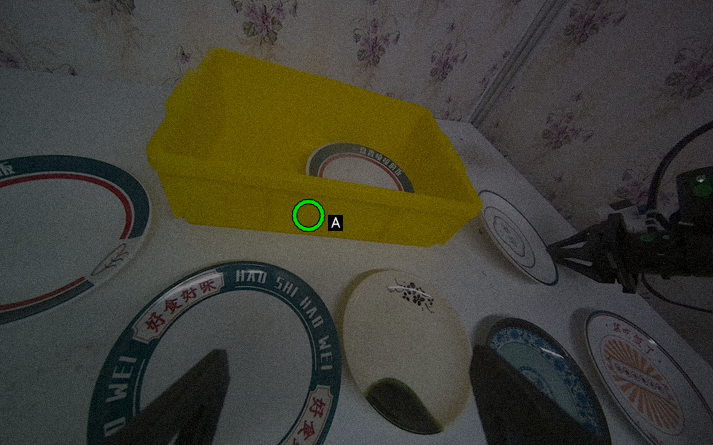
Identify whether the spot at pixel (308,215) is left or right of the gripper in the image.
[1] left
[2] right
[1]
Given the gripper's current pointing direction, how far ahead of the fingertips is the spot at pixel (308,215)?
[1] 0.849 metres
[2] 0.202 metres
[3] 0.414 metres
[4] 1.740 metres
[2]
